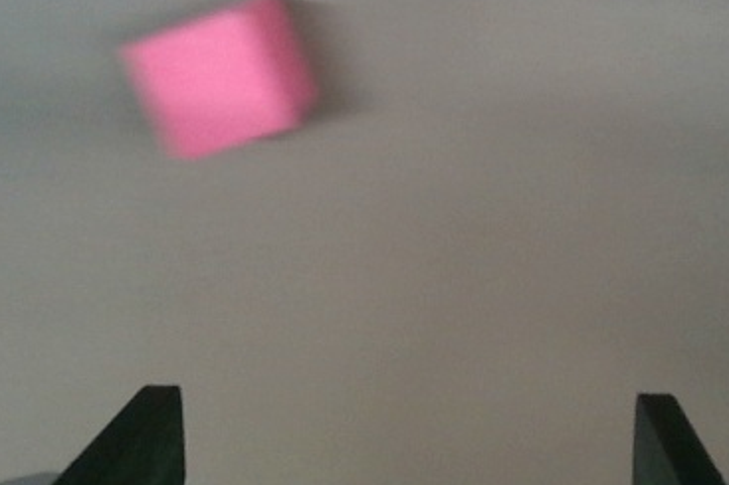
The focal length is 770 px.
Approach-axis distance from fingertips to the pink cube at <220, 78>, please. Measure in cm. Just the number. 19.7
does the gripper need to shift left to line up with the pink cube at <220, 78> Yep
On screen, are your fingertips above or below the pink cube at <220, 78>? Below
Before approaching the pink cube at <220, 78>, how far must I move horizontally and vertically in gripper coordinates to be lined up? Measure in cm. left 9.9 and up 7.6
